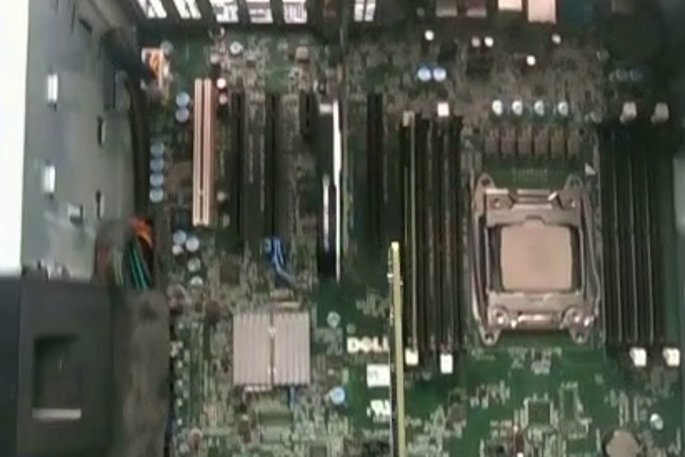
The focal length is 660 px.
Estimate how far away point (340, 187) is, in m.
0.33
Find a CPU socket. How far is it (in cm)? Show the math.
Position in the image: (535, 266)
Edge pixels: (533, 190), (536, 331)
Span in pixels = sqrt((536 - 533)^2 + (331 - 190)^2) = 141 px
Physical span ≈ 8.6 cm
Depth = focal length * physical span / span in pixels = 660 * 8.6 / 141 = 40.3 cm
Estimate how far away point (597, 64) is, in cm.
41.6
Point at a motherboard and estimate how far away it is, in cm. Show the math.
Position in the image: (502, 152)
Edge pixels: (157, 273), (671, 252)
Span in pixels = sqrt((671 - 157)^2 + (273 - 252)^2) = 514 px
Physical span ≈ 31.1 cm
Depth = focal length * physical span / span in pixels = 660 * 31.1 / 514 = 39.9 cm
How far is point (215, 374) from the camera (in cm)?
38.8
